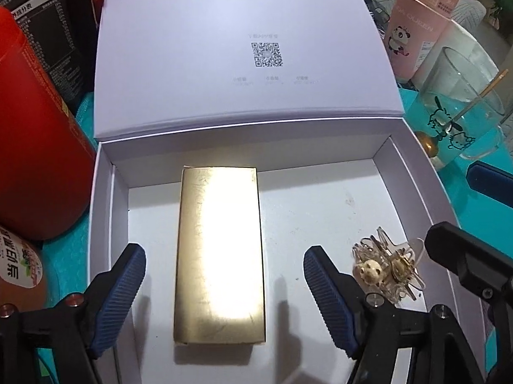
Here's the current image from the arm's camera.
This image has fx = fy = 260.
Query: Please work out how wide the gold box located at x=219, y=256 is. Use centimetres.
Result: 4.3 centimetres
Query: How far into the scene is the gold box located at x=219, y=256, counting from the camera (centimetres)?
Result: 12.4 centimetres
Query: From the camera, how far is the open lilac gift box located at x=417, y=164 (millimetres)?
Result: 154 millimetres
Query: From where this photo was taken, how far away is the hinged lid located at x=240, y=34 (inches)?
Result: 5.9 inches
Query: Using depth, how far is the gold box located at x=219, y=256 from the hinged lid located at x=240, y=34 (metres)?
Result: 0.137 metres
